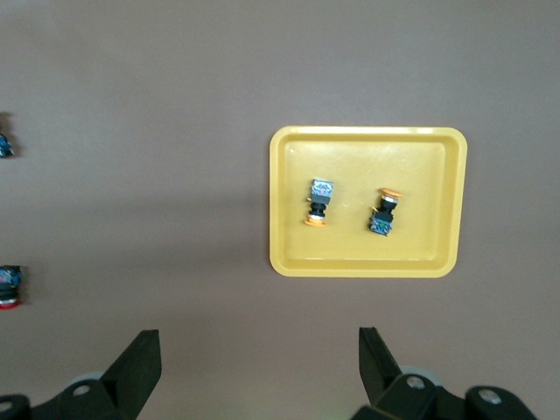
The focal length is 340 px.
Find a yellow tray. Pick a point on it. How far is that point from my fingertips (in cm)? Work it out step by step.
Where the fingertips would meet: at (259, 334), depth ≈ 16.4 cm
Yellow tray: at (418, 162), depth ≈ 59.9 cm
Ahead = object depth − fingertip depth = 59.9 − 16.4 = 43.5 cm
Right of the fingertips ≈ 25.3 cm
Down from the fingertips ≈ -14.7 cm
Straight-line distance = √(ahead² + right² + down²) = √(43.5² + 25.3² + (-14.7)²) = 52.4 cm
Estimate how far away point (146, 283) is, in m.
0.647
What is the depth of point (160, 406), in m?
0.692
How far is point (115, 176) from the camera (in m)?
0.612
